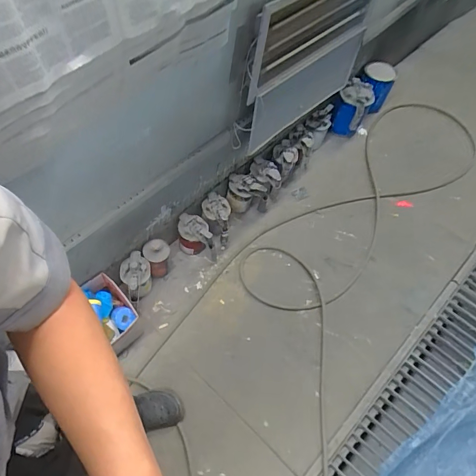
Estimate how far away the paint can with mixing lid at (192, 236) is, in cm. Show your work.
Opposite edges: (195, 214), (195, 255)
Real span: about 16.8 cm
Span in the image = 255 - 214 = 41 px
Focal length: about 380 px
Depth = focal length * real span / span in the image = 380 * 16.8 / 41 = 155.7 cm
